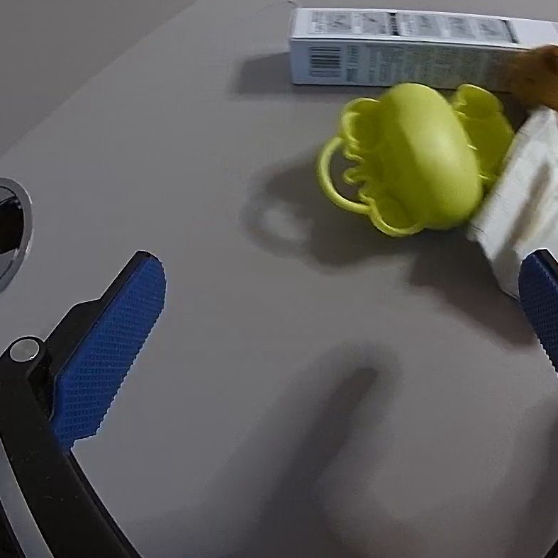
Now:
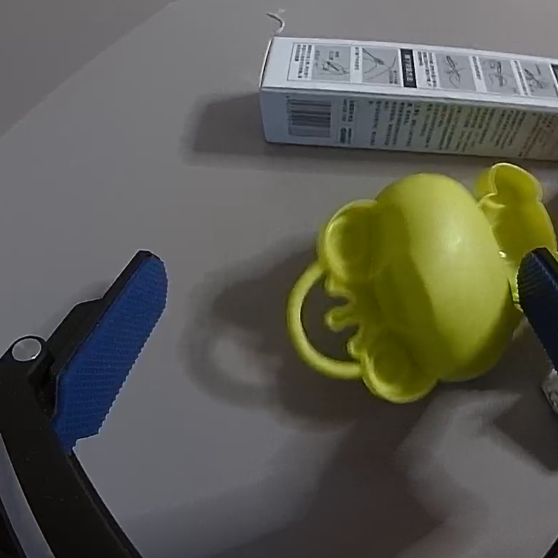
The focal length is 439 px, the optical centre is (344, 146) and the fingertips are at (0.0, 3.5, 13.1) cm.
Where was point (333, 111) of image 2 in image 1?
[342, 55]
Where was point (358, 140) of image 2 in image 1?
[360, 77]
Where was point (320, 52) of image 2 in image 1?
[330, 16]
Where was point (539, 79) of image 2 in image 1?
[492, 29]
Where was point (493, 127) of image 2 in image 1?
[459, 63]
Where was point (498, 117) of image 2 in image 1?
[462, 55]
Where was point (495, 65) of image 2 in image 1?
[458, 21]
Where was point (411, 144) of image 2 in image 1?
[400, 79]
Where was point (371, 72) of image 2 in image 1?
[368, 27]
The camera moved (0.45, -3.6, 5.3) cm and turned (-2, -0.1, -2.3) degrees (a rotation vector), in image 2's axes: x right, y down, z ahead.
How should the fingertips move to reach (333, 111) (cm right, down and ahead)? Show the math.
Same point in image 1: (342, 55)
Lens distortion: small
Without the rotation = (342, 55) rotated by (2, 0.1, 2.3) degrees = (347, 39)
Disparity in y = 39 - 111 = -72 px
Pixels from centre = 39 - 146 = -107 px
Depth = (focal length * move down - pixels from centre * move ahead) / disparity = (439 * (-3.6) - (-107) * 5.3) / (-72) = (-1580.4 - (-567.1)) / (-72) = -1013.3 / (-72) = 14.1 cm
Right of the camera = (x - centre x) * depth / focal length = (333 - 344) * 14.1 / 439 = -0.4 cm
Down from the camera = (y - centre y) * depth / focal length = (111 - 146) * 14.1 / 439 = -1.1 cm
From the fingertips = (right, down, depth) - fingertips = (-0.4, -1.1, 14.1) - (0.0, 3.5, 13.1) = (-0.4, -4.6, 1.0) cm
Would closing now pinch that exact spot? no
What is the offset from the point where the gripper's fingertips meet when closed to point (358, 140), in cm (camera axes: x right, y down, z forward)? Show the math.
Same point in image 1: (360, 77)
Lens distortion: small
Without the rotation = (360, 77) rotated by (2, 0.1, 2.3) degrees = (364, 62)
Disparity in y = 62 - 140 = -78 px
Pixels from centre = 62 - 146 = -84 px
Depth = (focal length * move down - pixels from centre * move ahead) / disparity = (439 * (-3.6) - (-84) * 5.3) / (-78) = (-1580.4 - (-445.2)) / (-78) = -1135.2 / (-78) = 14.6 cm
Right of the camera = (x - centre x) * depth / focal length = (358 - 344) * 14.6 / 439 = 0.5 cm
Down from the camera = (y - centre y) * depth / focal length = (140 - 146) * 14.6 / 439 = -0.2 cm
From the fingertips = (right, down, depth) - fingertips = (0.5, -0.2, 14.6) - (0.0, 3.5, 13.1) = (0.5, -3.7, 1.5) cm
Would closing now pinch that exact spot? no
